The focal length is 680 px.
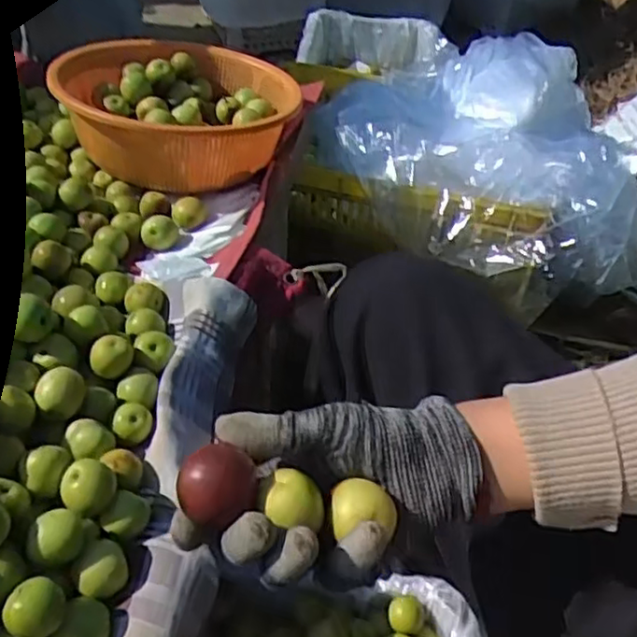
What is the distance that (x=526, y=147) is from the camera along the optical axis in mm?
982

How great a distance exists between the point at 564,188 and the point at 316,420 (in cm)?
75.0

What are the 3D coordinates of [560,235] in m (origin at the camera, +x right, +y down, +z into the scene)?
(0.325, -0.111, 0.907)

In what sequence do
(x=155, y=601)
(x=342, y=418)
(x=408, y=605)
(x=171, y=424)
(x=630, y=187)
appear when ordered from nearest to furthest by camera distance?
(x=342, y=418)
(x=155, y=601)
(x=171, y=424)
(x=408, y=605)
(x=630, y=187)

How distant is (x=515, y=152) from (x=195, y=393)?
0.655 meters

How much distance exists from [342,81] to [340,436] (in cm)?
109.9

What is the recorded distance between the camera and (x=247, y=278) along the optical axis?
0.649 metres

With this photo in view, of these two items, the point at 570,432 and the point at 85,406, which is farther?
the point at 85,406

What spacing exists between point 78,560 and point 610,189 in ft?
2.713

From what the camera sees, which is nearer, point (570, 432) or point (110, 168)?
point (570, 432)

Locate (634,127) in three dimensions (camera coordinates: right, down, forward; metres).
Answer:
(0.737, -0.445, 1.576)

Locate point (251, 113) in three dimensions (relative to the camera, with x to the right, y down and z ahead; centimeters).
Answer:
(-8.1, -24.9, 82.0)

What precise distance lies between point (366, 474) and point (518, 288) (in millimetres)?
673

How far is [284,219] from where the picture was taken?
1021 millimetres

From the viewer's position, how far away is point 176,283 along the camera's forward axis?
63.6 centimetres

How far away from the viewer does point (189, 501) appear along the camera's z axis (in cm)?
30.4

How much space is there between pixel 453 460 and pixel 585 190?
28.34 inches

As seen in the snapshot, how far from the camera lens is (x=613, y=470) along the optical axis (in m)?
0.323

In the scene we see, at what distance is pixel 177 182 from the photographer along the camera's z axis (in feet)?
2.462

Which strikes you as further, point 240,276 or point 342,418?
point 240,276

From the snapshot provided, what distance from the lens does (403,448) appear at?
0.328 meters

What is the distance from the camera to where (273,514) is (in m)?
0.304

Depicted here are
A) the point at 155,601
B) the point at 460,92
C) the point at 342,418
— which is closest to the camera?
the point at 342,418
